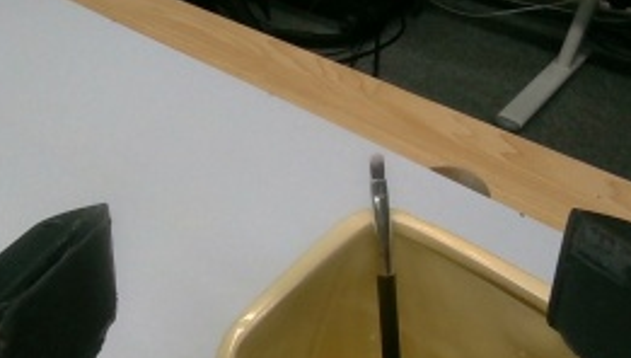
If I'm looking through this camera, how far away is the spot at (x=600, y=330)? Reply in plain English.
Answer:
Its depth is about 8.2cm.
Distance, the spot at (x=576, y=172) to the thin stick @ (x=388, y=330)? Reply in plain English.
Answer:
Roughly 28.0cm.
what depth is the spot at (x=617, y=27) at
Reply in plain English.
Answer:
It's 182.0cm away.
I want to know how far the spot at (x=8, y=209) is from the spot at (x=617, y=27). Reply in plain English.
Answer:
Straight line: 197.9cm.
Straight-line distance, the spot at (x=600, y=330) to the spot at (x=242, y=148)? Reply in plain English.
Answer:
30.1cm
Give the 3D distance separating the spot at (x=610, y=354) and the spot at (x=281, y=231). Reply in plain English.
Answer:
The distance is about 23.9cm.
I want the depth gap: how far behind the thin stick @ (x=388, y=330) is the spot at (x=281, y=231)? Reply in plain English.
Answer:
It's 14.5cm farther away.
